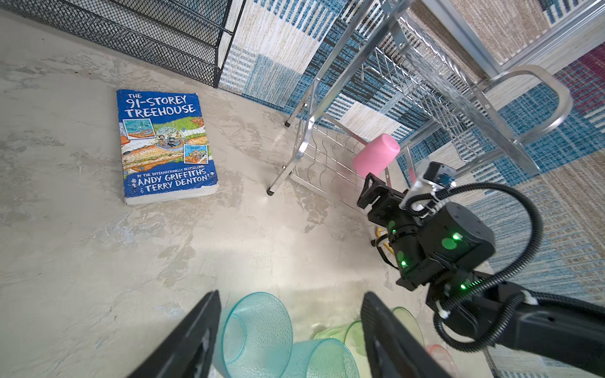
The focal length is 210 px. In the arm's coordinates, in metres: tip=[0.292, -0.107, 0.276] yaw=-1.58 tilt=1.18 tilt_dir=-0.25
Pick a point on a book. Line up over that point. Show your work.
Book: at (169, 167)
Going straight down, the gripper lands at: (186, 339)
Error right in the picture ≈ -0.089 m
Error up in the picture ≈ 0.209 m
Picture right, in the arm's axes = (cos(yaw), sin(yaw)) = (cos(-1.58), sin(-1.58)) = (-0.009, -1.000)
Picture up, in the arm's axes = (-sin(yaw), cos(yaw)) = (1.000, -0.009)
Move = error right × picture right + error up × picture up = -0.089 × (-0.009, -1.000) + 0.209 × (1.000, -0.009) = (0.210, 0.087) m
Target = tip + move = (0.292, -0.107) + (0.210, 0.087) = (0.502, -0.020) m
Distance to move = √(0.210² + 0.087²) = 0.227 m
Already lined up (within 0.02 m)? 0.227 ≥ 0.02, so no
